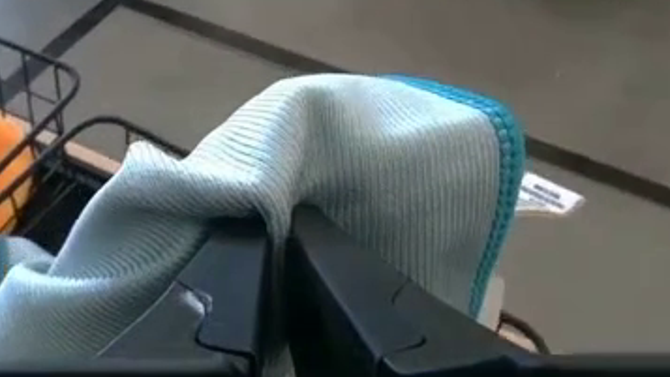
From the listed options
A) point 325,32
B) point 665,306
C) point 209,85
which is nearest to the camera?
point 665,306

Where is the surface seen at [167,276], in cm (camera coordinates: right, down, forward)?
(-2.7, 1.4, 9.8)

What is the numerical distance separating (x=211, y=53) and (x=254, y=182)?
1.79m

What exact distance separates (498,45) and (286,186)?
6.582ft

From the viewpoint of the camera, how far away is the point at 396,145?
0.354 feet

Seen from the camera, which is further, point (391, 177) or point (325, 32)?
point (325, 32)

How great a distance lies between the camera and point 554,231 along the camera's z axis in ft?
5.22

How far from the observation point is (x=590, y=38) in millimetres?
2063

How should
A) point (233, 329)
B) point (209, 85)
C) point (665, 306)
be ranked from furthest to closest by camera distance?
point (209, 85), point (665, 306), point (233, 329)

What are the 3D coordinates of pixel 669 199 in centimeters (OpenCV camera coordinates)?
(82.1, 2.1, 170.2)

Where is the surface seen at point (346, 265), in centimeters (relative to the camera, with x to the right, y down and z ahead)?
(0.1, 1.0, 8.4)

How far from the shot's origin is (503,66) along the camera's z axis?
192.9 cm

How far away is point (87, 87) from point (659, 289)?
4.946 ft

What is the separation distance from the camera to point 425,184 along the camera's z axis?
0.11m

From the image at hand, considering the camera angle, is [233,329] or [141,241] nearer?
[233,329]

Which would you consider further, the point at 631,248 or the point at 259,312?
the point at 631,248

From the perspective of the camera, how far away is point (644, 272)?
5.108 ft

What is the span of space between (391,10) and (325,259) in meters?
2.04

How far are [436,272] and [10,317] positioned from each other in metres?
0.08

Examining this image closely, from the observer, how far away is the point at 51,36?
1752 millimetres

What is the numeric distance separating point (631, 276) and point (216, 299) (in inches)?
64.31

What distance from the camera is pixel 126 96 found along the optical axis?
5.387 ft

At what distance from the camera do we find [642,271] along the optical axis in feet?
5.12
